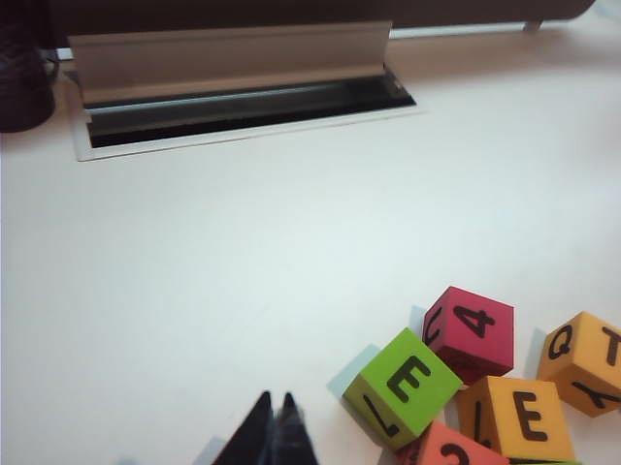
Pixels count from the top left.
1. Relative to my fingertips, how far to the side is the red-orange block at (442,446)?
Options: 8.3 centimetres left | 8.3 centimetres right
8.3 centimetres right
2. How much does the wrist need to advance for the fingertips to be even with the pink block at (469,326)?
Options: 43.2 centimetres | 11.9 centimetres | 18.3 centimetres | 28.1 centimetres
18.3 centimetres
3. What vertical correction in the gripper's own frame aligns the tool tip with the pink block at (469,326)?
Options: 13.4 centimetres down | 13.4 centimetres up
13.4 centimetres down
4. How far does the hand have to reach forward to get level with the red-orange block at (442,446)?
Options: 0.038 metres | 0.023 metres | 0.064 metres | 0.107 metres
0.107 metres
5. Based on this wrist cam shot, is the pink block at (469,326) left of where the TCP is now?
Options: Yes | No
No
